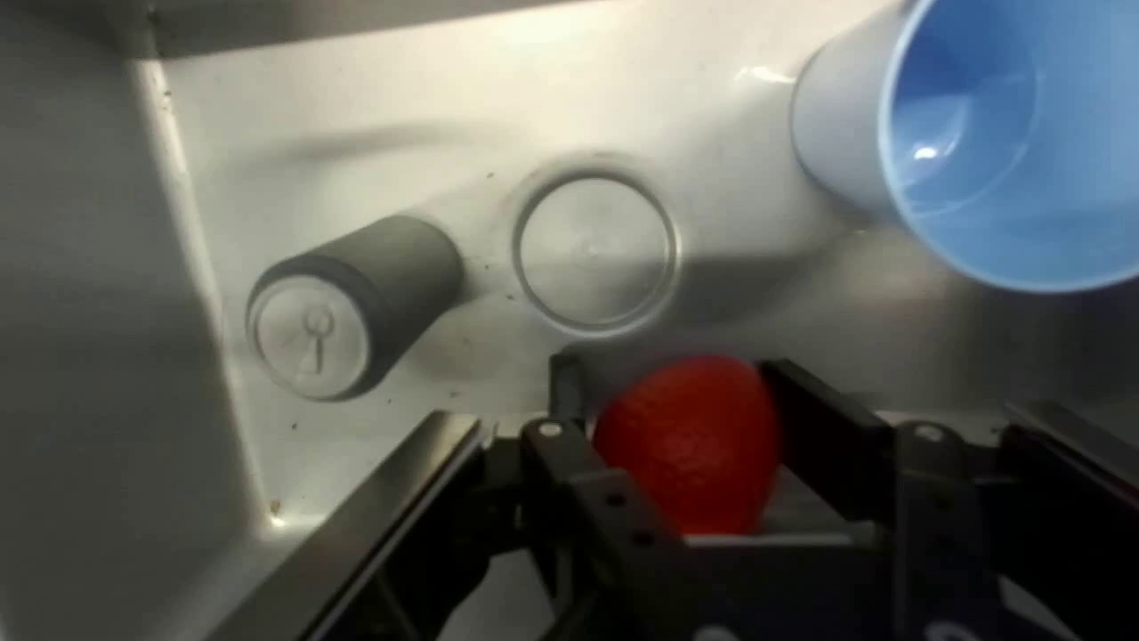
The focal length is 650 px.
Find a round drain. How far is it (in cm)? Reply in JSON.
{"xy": [595, 254], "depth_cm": 16.7}
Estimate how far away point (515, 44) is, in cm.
15.7
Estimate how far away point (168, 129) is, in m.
0.169
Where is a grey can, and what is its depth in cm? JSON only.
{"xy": [357, 302], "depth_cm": 11.7}
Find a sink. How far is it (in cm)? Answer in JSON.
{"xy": [72, 267], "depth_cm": 14.4}
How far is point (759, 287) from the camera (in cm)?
16.5
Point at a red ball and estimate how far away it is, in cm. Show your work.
Position in the image: (702, 445)
Endpoints: (643, 377), (766, 500)
Apparent span = √((766 − 643)² + (500 − 377)²) = 174 px
True span ≈ 3.8 cm
Distance = focal length × true span / apparent span = 650 × 3.8 / 174 = 14.2 cm
